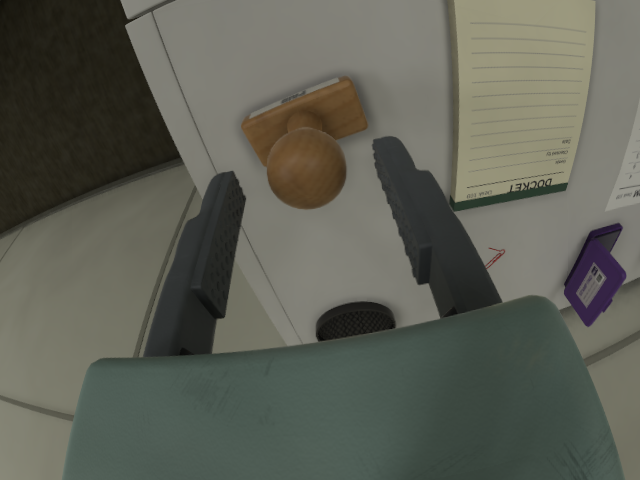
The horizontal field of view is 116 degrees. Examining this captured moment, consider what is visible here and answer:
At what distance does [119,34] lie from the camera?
68.9 cm

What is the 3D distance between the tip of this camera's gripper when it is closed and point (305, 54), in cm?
6.3

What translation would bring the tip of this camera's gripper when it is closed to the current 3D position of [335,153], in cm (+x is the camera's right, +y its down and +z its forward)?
(1.2, 0.2, -2.0)

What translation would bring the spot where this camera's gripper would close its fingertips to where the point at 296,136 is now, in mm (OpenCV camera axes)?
(-2, -4, -20)

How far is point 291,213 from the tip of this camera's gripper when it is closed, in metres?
0.086

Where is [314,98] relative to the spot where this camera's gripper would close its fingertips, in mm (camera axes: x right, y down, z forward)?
(3, -36, 14)

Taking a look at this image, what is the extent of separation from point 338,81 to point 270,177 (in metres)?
0.067

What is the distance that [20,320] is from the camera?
59.6 centimetres

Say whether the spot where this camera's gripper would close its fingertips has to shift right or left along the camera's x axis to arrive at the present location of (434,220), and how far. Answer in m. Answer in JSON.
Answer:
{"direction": "right", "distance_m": 0.035}

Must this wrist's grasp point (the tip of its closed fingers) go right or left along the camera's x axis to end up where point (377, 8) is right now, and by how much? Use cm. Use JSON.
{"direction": "right", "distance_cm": 3.5}

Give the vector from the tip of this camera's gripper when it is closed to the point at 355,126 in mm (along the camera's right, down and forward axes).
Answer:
(25, -25, 25)

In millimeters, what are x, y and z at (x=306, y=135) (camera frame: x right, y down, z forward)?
(-5, -38, 110)

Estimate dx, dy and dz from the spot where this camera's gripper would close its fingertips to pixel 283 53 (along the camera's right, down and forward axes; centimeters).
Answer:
(-1.2, -6.2, 1.1)

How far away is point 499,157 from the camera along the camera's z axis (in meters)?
0.179

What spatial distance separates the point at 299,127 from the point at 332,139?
0.095ft

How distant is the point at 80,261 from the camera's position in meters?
0.720

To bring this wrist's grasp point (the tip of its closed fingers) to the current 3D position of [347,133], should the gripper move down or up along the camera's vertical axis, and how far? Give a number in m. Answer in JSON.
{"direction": "up", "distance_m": 0.022}

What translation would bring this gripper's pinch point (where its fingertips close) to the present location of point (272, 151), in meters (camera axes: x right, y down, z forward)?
(-0.012, 0.000, -0.016)

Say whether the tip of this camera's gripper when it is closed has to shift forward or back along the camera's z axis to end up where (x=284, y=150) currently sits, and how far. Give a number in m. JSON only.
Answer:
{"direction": "back", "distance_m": 0.022}

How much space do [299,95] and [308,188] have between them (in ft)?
0.219
